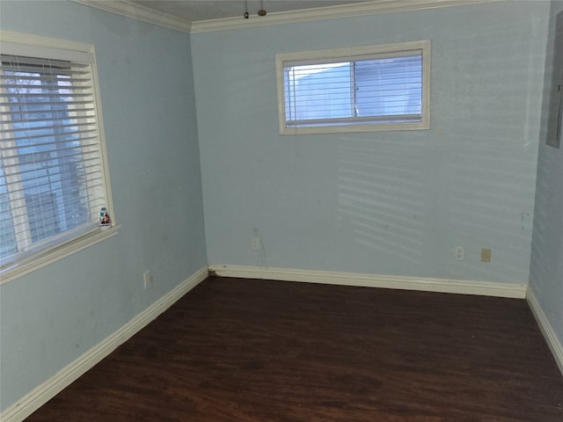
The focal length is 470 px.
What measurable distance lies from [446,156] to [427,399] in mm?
1870

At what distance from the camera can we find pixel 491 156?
3.48 m

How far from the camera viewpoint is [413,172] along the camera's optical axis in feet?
12.1

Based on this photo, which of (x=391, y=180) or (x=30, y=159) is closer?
(x=30, y=159)

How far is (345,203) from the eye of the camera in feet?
12.8

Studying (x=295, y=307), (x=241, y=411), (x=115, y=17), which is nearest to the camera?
(x=241, y=411)

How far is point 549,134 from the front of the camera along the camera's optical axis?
3.07m

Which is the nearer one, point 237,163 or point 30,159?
point 30,159

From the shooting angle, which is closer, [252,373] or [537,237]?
[252,373]

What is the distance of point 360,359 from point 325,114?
77.2 inches

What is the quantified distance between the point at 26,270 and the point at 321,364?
1718 mm

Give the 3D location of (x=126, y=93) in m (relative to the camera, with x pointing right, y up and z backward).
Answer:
(-1.06, 0.80, -3.19)

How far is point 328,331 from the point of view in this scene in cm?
323

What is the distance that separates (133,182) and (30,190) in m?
0.85

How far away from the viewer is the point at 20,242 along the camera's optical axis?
8.04 feet

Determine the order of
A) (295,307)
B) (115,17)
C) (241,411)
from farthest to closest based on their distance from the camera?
1. (295,307)
2. (115,17)
3. (241,411)

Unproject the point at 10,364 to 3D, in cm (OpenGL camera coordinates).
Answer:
(-134, -76, -232)

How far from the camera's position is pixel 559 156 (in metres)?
2.82

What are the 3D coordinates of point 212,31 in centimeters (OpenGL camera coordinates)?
(-58, 150, -391)

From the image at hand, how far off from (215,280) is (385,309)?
1.58m

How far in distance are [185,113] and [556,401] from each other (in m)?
3.24

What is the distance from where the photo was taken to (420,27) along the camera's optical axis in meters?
3.44

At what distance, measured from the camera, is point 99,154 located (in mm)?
2955
